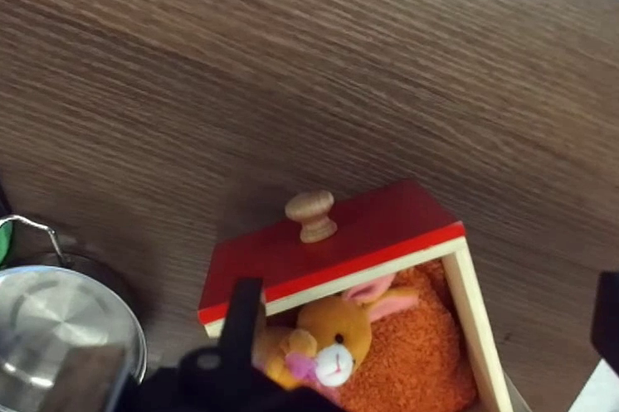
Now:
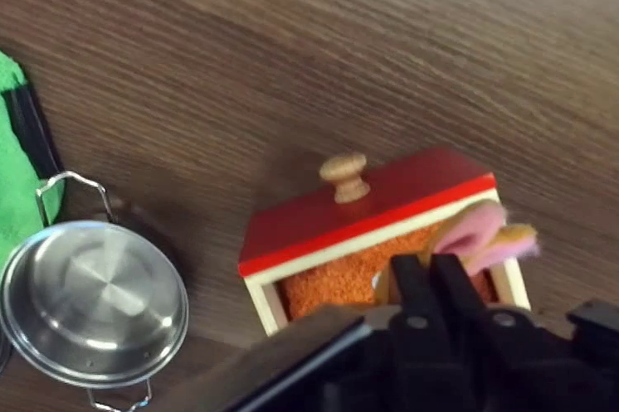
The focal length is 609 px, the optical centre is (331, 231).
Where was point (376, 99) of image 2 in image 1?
[337, 133]
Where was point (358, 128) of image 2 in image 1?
[319, 161]
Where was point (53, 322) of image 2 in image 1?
[6, 365]
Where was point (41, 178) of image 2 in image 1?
out of view
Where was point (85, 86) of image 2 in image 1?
[31, 123]
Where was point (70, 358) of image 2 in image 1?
[24, 401]
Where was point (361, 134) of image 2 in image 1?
[322, 167]
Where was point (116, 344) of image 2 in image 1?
hidden
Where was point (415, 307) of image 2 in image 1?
on the gripper
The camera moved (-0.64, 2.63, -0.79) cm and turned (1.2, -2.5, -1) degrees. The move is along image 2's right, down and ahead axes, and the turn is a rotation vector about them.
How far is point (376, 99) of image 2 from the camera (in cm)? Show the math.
Same point in image 1: (337, 133)
Lens distortion: small
With the camera's turn undone = (337, 133) rotated by (-1.2, 2.5, 1) degrees = (365, 146)
Shift in y = 146 - 99 = 47 px
Pixels from centre = 146 - 231 = -85 px
Depth = (focal length * move down - pixels from centre * move ahead) / shift = (609 * 2.63 - (-85) * (-0.79)) / 47 = (1601.67 - 67.15) / 47 = 1534.52 / 47 = 32.6 cm
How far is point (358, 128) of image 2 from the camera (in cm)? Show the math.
Same point in image 1: (319, 161)
Lens distortion: small
With the camera's turn undone = (319, 161) rotated by (-1.2, 2.5, 1) degrees = (347, 174)
Shift in y = 174 - 128 = 46 px
Pixels from centre = 174 - 231 = -57 px
Depth = (focal length * move down - pixels from centre * move ahead) / shift = (609 * 2.63 - (-57) * (-0.79)) / 46 = (1601.67 - 45.03) / 46 = 1556.64 / 46 = 33.8 cm
